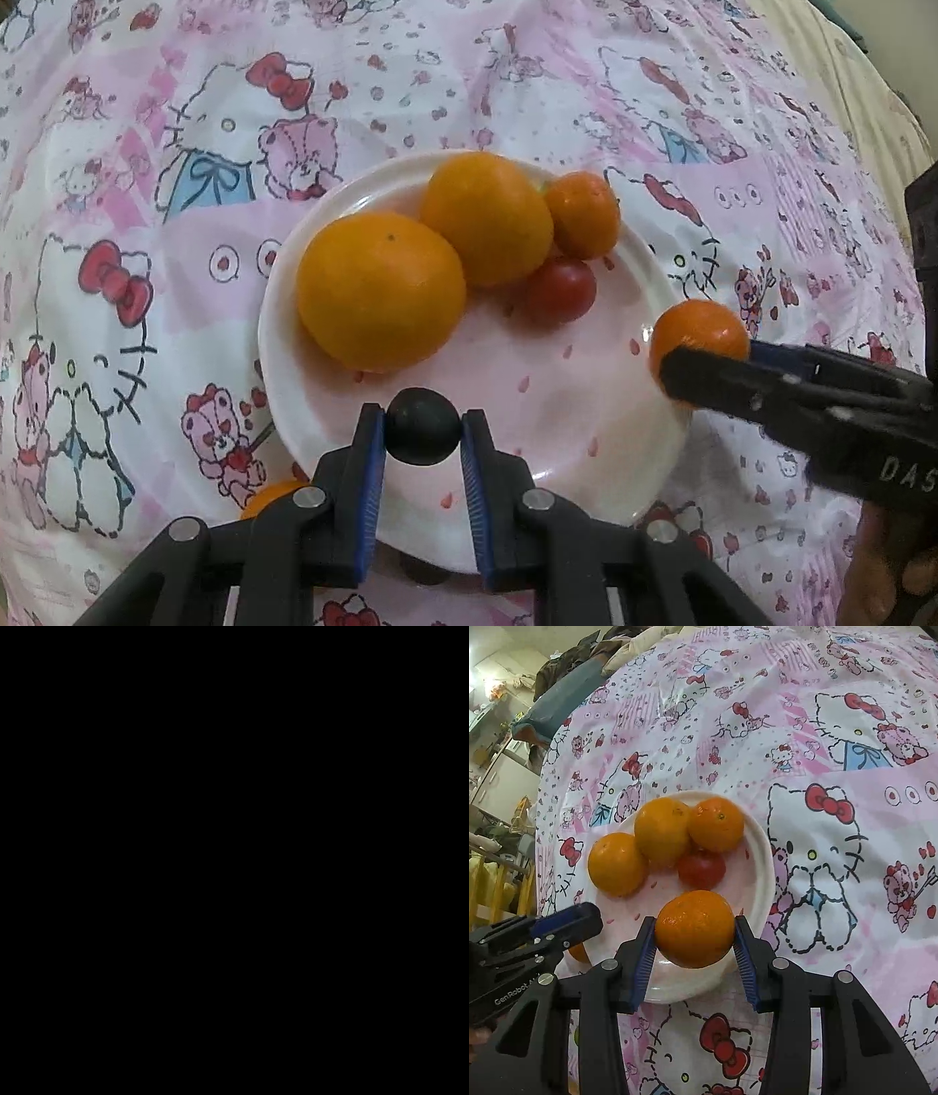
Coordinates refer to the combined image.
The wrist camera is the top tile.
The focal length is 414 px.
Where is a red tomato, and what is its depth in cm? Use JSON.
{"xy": [561, 290], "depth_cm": 18.1}
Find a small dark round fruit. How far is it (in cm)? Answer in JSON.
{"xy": [422, 438], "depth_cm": 11.0}
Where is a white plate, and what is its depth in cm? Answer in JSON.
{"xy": [559, 415], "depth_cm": 17.9}
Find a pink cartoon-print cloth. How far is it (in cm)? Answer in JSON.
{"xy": [150, 221], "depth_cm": 17.2}
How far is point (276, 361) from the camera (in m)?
0.147
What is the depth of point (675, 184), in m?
0.233
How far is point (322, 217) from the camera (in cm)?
17.7
